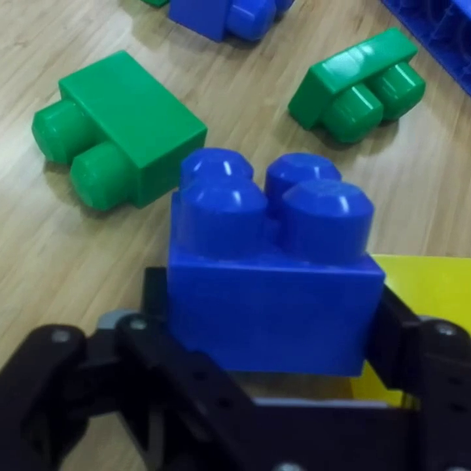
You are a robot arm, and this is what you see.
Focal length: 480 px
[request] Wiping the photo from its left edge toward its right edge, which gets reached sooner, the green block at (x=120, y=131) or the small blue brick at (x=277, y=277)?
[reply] The green block.
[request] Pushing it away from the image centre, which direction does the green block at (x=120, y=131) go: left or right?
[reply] Left.
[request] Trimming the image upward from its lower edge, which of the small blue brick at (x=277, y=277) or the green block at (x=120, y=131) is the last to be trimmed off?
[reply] The green block.
